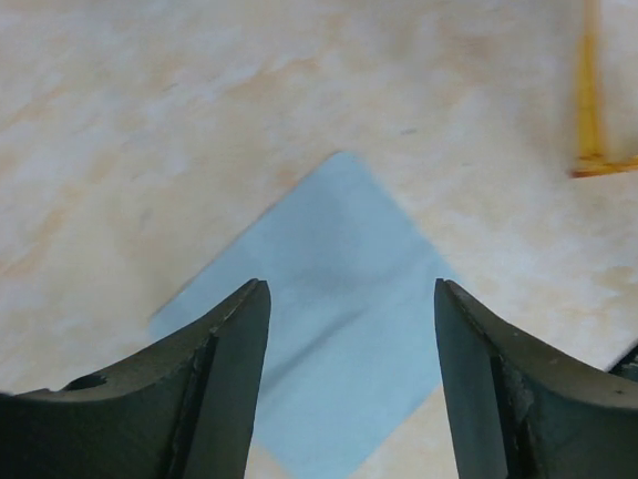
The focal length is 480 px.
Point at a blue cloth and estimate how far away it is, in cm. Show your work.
Pixel: (338, 231)
Opposite edges: (240, 235), (414, 409)
Size in the image = √((414 − 240)² + (409 − 235)²) = 246 px
True size ≈ 13.5 cm
Depth = focal length × true size ÷ size in the image = 480 × 13.5 ÷ 246 = 26.3 cm
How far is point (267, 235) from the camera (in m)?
0.248
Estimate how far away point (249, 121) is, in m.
0.247
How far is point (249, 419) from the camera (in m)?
0.122
